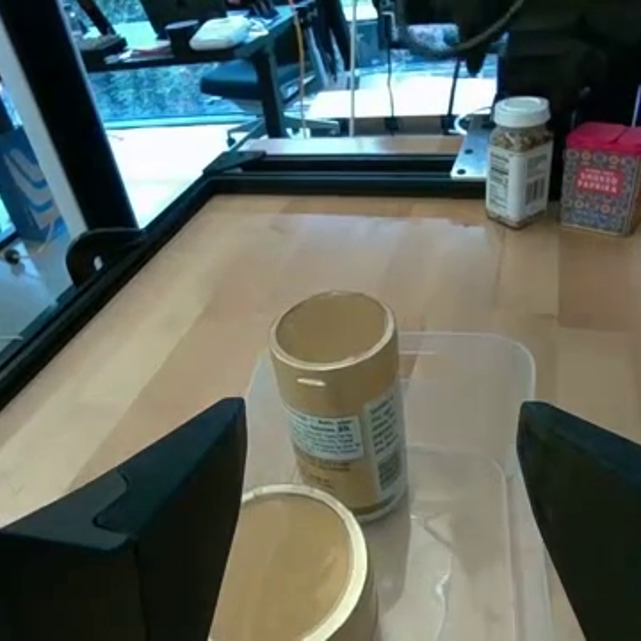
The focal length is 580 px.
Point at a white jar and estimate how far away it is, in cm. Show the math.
Position in the image: (520, 114)
Edge pixels: (514, 227), (524, 97)
Span in pixels = √((524 - 514)² + (227 - 97)²) = 130 px
True span ≈ 11.0 cm
Depth = focal length × true span / span in pixels = 580 × 11.0 / 130 = 49.1 cm
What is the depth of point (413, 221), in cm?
56.8
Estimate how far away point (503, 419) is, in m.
0.36
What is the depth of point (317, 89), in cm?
298.4
